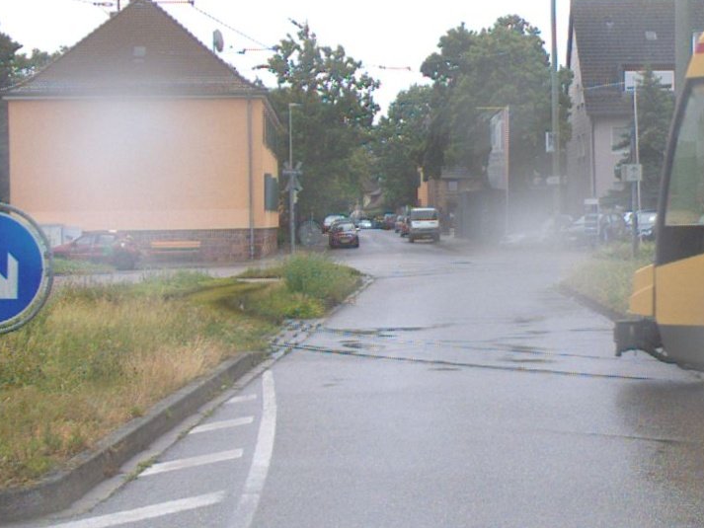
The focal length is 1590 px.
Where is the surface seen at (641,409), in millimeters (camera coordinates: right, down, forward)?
(2232, 1075, 12192)

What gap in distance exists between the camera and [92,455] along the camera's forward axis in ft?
29.7

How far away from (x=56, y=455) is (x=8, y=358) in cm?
461

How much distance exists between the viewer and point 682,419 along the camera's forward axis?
11.3m

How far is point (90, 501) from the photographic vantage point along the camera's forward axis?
884 centimetres

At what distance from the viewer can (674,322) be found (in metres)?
12.9

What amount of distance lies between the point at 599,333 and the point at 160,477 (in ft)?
19.9

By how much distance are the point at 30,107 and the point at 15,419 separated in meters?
58.2

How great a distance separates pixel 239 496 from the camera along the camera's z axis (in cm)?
883

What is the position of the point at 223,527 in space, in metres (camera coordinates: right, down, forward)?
(-0.68, 1.36, 8.80)

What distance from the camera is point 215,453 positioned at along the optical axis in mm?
10508

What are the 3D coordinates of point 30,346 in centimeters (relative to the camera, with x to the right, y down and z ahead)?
(-280, 69, 1441)

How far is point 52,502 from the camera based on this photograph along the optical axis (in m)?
8.65

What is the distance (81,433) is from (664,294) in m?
5.41

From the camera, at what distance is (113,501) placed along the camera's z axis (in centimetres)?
880

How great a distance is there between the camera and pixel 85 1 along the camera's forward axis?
29.1ft
